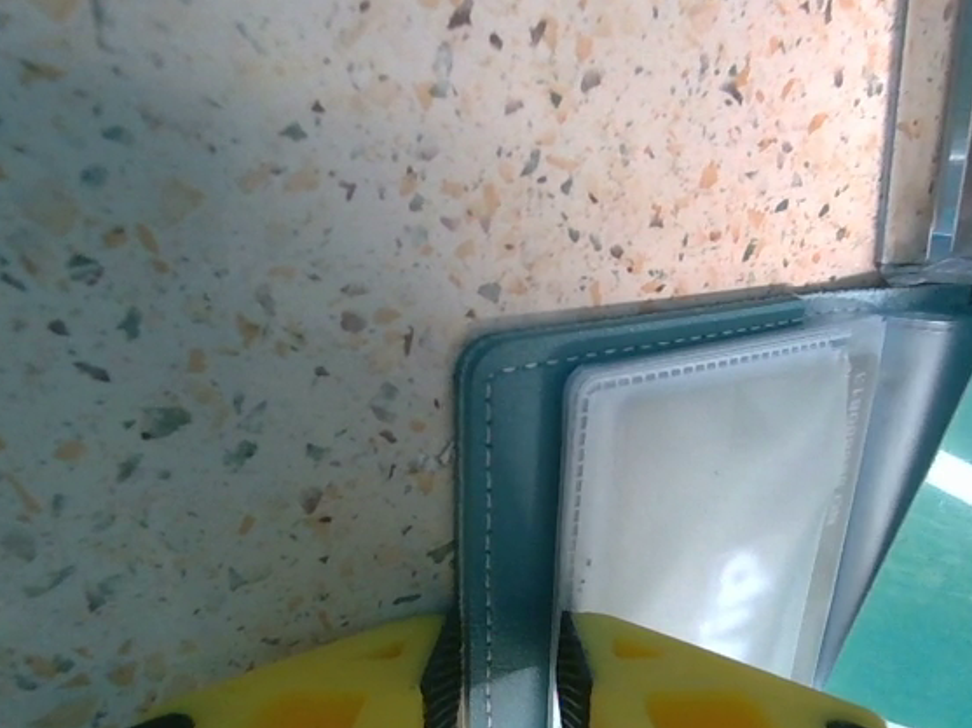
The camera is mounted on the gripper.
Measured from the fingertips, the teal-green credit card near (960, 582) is 8.2cm away.
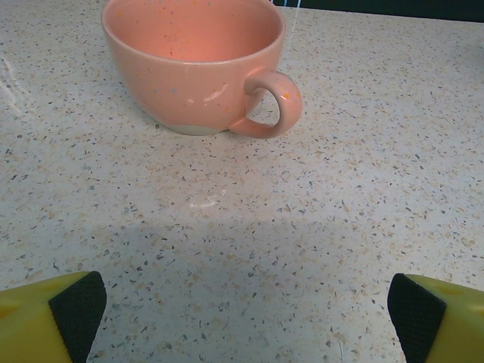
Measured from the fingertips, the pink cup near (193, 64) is 11.6cm away.
